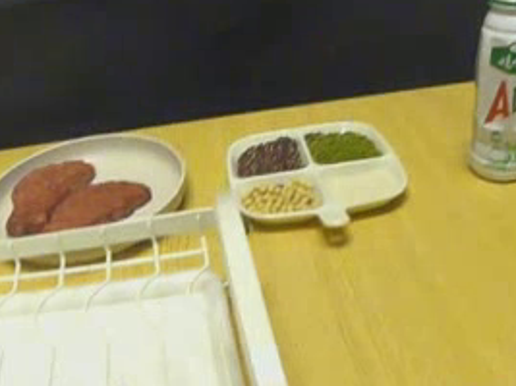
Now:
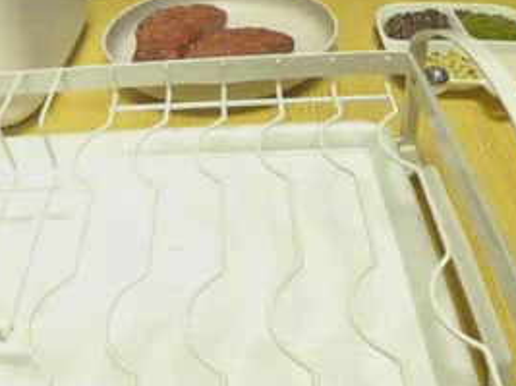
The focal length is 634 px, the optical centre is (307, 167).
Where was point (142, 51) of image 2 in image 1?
[16, 214]
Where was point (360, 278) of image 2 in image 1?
out of view
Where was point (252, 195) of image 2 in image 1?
[100, 349]
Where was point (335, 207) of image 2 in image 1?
[170, 355]
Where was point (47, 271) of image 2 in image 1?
out of view
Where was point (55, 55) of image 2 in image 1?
out of view
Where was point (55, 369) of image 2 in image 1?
out of view
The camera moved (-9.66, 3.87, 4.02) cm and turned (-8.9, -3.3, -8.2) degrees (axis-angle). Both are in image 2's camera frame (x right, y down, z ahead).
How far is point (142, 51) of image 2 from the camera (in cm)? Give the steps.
Same point in image 1: (16, 214)
Lens distortion: too large to triangulate
Estimated depth ≈ 50.1 cm
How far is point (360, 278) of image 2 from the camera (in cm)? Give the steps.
Same point in image 1: out of view, so can't triangulate
Estimated depth ≈ 32.3 cm
